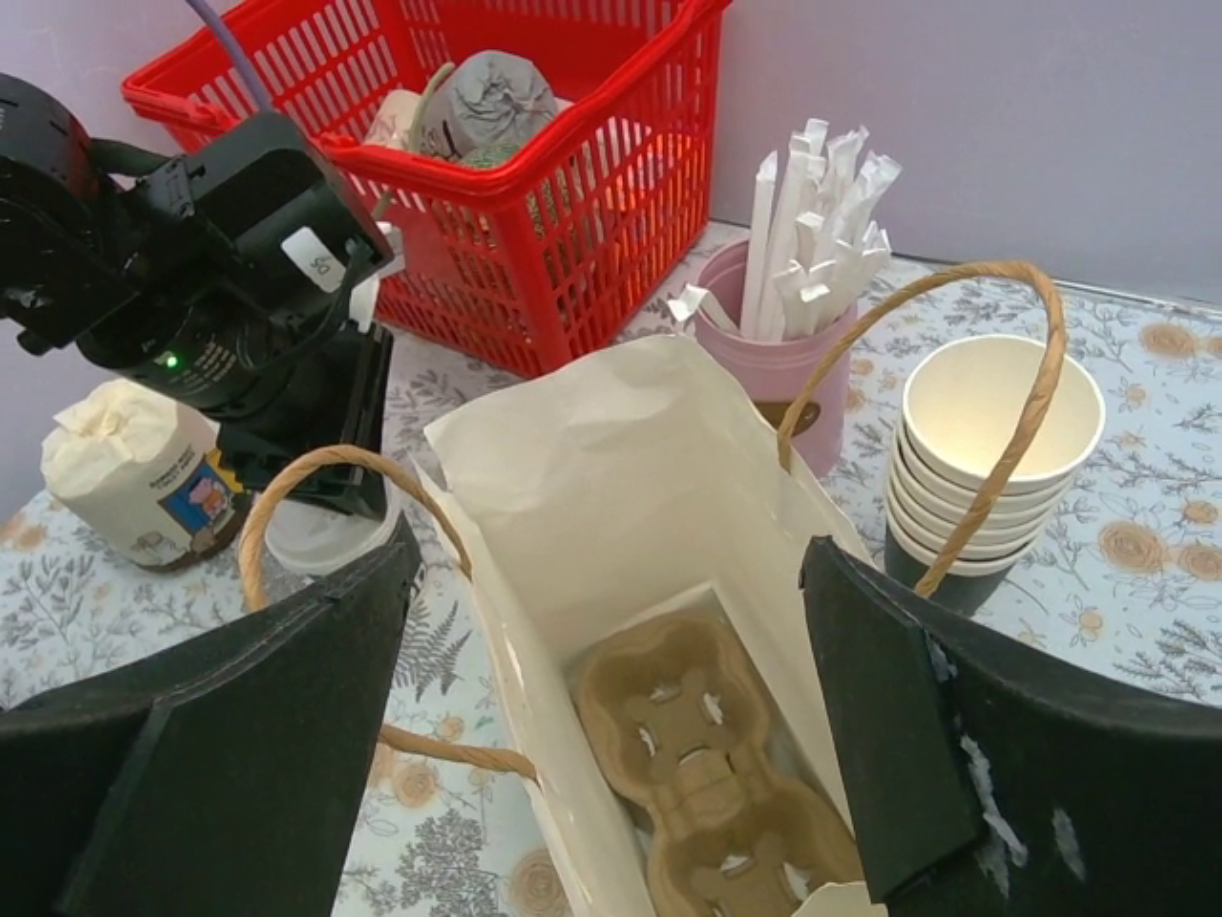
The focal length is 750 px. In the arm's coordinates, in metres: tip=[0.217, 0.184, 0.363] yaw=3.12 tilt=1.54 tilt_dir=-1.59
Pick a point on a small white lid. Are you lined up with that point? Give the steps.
Small white lid: at (312, 539)
Going straight down, the gripper lands at: (721, 877)
Error right in the picture ≈ -0.229 m
Error up in the picture ≈ 0.173 m
Picture right, in the arm's axes = (cos(yaw), sin(yaw)) = (cos(3.12), sin(3.12)) = (-1.000, 0.022)
Picture up, in the arm's axes = (-sin(yaw), cos(yaw)) = (-0.022, -1.000)
Move = error right × picture right + error up × picture up = -0.229 × (-1.000, 0.022) + 0.173 × (-0.022, -1.000) = (0.225, -0.178) m
New position = tip + move = (0.217, 0.184) + (0.225, -0.178) = (0.442, 0.006) m
Distance to move = √(0.225² + (-0.178)²) = 0.287 m
Lined up (within 0.02 m)? 0.287 ≥ 0.02, so no
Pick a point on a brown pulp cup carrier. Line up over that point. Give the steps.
Brown pulp cup carrier: at (753, 887)
Going straight down, the gripper lands at: (721, 877)
Error right in the picture ≈ 0.016 m
Error up in the picture ≈ -0.005 m
Picture right, in the arm's axes = (cos(yaw), sin(yaw)) = (cos(3.12), sin(3.12)) = (-1.000, 0.022)
Picture up, in the arm's axes = (-sin(yaw), cos(yaw)) = (-0.022, -1.000)
Move = error right × picture right + error up × picture up = 0.016 × (-1.000, 0.022) + (-0.005) × (-0.022, -1.000) = (-0.016, 0.005) m
New position = tip + move = (0.217, 0.184) + (-0.016, 0.005) = (0.201, 0.189) m
Distance to move = √((-0.016)² + 0.005²) = 0.017 m
Lined up before moving (within 0.02 m)? 0.017 < 0.02, so yes
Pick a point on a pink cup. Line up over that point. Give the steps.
Pink cup: at (774, 371)
Going straight down, the gripper lands at: (721, 877)
Error right in the picture ≈ 0.061 m
Error up in the picture ≈ 0.256 m
Picture right, in the arm's axes = (cos(yaw), sin(yaw)) = (cos(3.12), sin(3.12)) = (-1.000, 0.022)
Picture up, in the arm's axes = (-sin(yaw), cos(yaw)) = (-0.022, -1.000)
Move = error right × picture right + error up × picture up = 0.061 × (-1.000, 0.022) + 0.256 × (-0.022, -1.000) = (-0.067, -0.255) m
New position = tip + move = (0.217, 0.184) + (-0.067, -0.255) = (0.150, -0.071) m
Distance to move = √((-0.067)² + (-0.255)²) = 0.264 m
Lined up before moving (within 0.02 m)? 0.264 ≥ 0.02, so no
